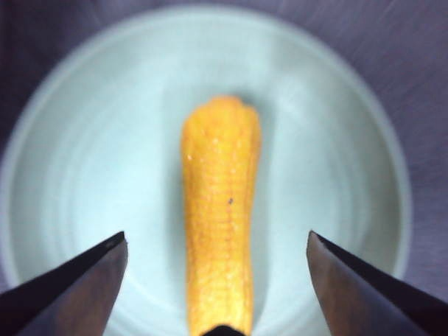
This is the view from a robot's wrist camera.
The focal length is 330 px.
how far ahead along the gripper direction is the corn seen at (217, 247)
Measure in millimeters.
Roughly 17 millimeters
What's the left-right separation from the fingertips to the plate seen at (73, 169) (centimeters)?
Left 8 centimeters
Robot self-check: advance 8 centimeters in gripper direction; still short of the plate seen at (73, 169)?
No
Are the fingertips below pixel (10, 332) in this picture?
No
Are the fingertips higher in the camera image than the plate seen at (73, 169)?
No
